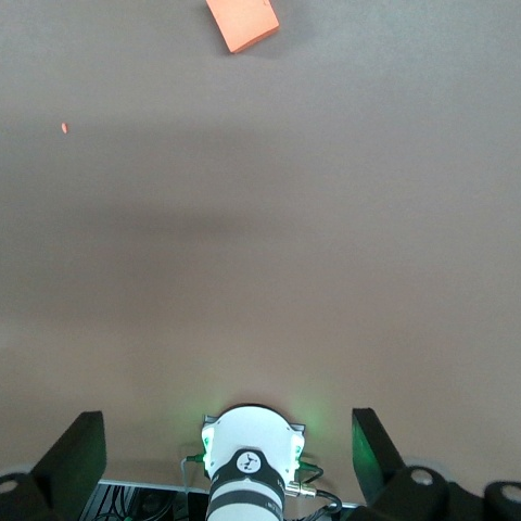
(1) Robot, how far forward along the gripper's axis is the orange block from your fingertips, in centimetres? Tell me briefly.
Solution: Still 33.4 centimetres.
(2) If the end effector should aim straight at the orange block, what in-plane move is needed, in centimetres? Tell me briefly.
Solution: 0.2 centimetres right and 29.0 centimetres up should do it.
